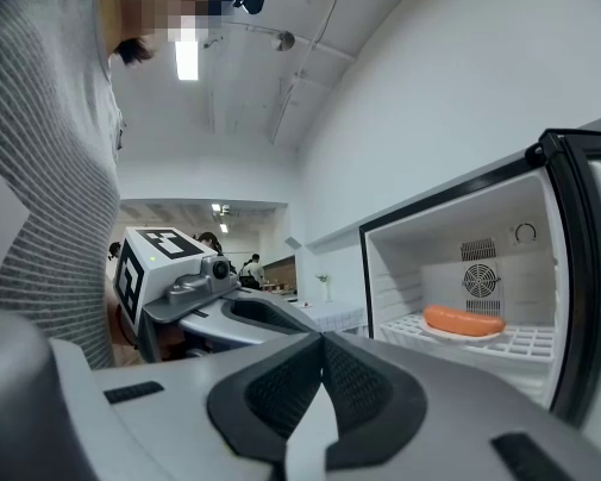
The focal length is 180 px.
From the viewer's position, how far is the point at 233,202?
96.66 inches

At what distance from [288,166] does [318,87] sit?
1214 millimetres

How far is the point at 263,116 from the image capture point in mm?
2228

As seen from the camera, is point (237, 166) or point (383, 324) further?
point (237, 166)

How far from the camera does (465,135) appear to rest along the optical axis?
0.534 metres

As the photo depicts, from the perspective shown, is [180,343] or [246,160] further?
[246,160]

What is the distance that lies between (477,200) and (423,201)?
0.298ft

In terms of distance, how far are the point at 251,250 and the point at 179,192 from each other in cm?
349.7

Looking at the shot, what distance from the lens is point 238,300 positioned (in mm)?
151

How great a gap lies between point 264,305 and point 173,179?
2718 mm

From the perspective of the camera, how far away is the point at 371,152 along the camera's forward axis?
1.152 m

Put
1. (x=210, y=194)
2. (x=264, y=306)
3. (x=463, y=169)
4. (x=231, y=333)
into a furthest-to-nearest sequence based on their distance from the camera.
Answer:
1. (x=210, y=194)
2. (x=463, y=169)
3. (x=264, y=306)
4. (x=231, y=333)

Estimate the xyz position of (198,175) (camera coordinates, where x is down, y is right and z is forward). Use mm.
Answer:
(-875, -1392, 2230)

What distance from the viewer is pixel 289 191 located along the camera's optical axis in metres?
2.621

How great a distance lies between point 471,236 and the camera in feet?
1.071

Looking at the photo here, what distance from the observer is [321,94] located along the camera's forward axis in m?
1.740

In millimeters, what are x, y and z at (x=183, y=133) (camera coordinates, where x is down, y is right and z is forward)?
(-1526, -1703, 2180)

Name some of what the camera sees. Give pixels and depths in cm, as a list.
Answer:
- sausage (464, 320): 22.0 cm
